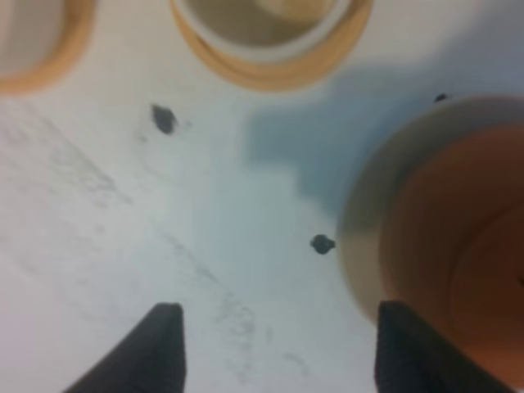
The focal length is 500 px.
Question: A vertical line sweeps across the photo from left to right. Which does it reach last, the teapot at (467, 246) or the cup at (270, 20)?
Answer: the teapot

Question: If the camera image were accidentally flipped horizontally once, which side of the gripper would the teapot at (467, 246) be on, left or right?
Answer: left

